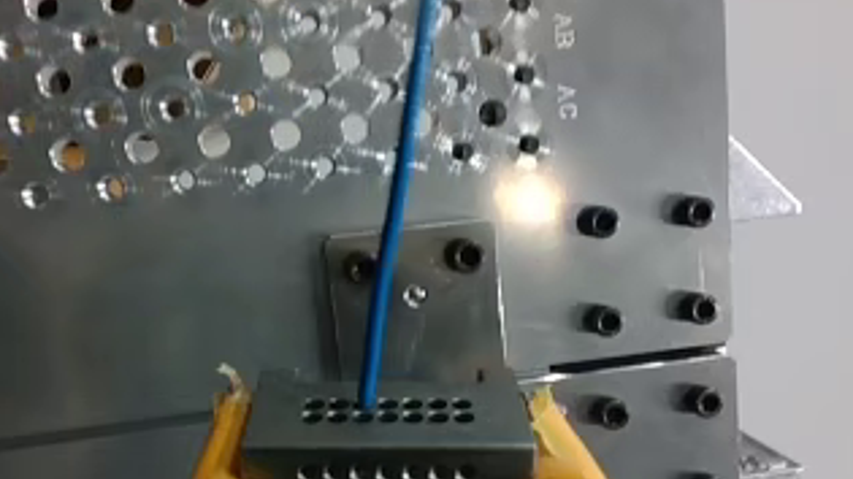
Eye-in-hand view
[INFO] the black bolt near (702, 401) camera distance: 258mm
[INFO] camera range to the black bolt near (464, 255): 237mm
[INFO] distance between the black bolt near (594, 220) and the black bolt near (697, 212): 34mm
